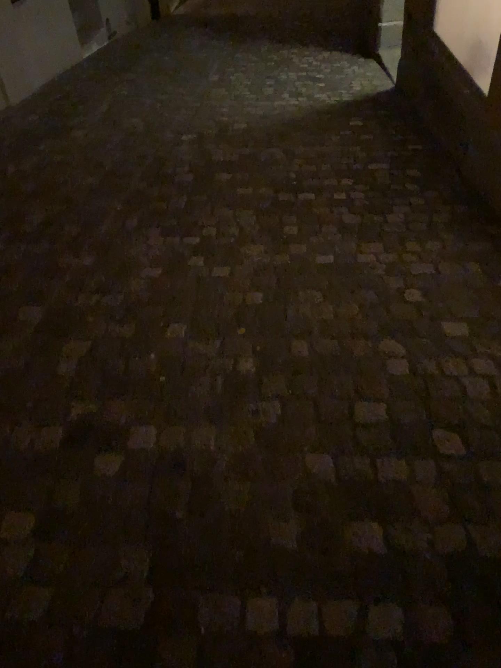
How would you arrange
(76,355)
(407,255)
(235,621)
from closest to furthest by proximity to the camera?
(235,621)
(76,355)
(407,255)

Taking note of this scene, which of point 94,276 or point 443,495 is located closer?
point 443,495

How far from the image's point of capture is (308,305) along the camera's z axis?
6.96 feet

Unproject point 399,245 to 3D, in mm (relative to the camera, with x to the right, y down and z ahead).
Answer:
(661, -360, 2451)

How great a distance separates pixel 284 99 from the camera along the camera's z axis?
454 cm

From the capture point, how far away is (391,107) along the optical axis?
4211mm

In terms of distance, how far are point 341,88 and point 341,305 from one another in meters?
3.33

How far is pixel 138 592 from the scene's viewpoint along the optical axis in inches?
49.0

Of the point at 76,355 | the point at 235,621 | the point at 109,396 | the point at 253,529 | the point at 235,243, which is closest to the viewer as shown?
the point at 235,621

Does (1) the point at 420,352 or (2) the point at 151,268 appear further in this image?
(2) the point at 151,268

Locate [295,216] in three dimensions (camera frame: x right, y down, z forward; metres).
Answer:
(0.23, -0.55, 2.75)

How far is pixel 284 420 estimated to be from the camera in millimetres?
1652

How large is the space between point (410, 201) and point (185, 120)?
6.82ft

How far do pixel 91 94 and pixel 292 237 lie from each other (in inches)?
130

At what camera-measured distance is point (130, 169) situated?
3375 millimetres

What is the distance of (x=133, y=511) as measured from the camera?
1.43 metres

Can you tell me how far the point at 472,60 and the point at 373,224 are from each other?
1112mm

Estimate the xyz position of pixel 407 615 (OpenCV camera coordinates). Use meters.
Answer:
(0.33, 0.60, 1.16)

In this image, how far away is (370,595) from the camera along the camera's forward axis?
1.20m

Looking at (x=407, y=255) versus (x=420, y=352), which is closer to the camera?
(x=420, y=352)

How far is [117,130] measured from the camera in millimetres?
4004

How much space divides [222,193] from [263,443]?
1.81m

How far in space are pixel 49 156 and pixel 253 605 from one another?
320 centimetres
